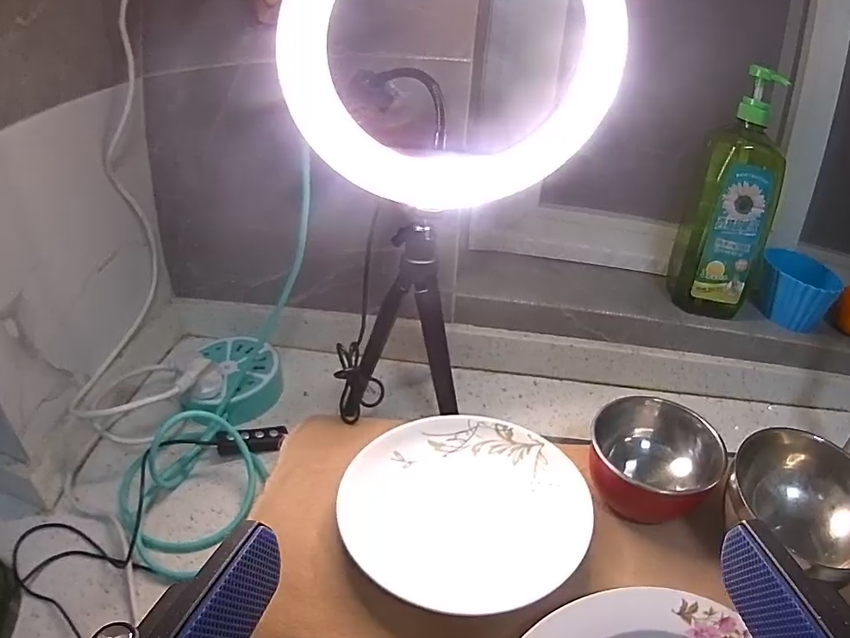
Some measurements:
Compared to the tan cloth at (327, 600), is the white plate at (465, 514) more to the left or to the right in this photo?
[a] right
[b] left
[a]
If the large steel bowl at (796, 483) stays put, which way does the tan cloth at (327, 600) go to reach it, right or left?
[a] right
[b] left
[a]
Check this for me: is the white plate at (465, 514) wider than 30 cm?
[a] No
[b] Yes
[a]
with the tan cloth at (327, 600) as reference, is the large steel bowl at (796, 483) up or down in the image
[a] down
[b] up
[b]
